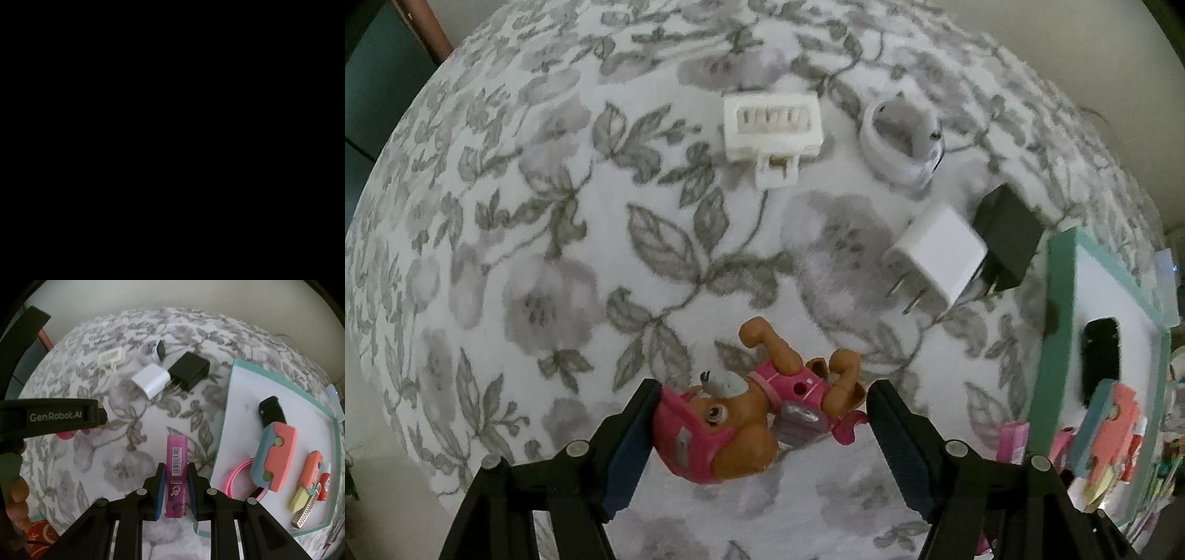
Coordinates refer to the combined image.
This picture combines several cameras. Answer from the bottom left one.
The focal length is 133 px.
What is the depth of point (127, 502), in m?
0.068
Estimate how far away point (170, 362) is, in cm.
20.5
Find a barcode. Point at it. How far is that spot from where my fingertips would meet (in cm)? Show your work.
Where the fingertips would meet: pixel (175, 468), depth ≈ 12.9 cm
Barcode: pixel (176, 469), depth ≈ 11.6 cm
Forward = object depth - fingertip depth = 11.6 - 12.9 = -1.3 cm
Right of the fingertips ≈ 0.0 cm
Down from the fingertips ≈ -0.2 cm
Straight-line distance = √(forward² + right² + down²) = √((-1.3)² + 0.0² + (-0.2)²) = 1.3 cm
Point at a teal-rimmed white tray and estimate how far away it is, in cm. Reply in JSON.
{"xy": [241, 400], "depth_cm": 16.9}
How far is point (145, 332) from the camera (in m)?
0.252
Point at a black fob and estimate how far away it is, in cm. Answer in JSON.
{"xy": [271, 411], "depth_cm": 13.7}
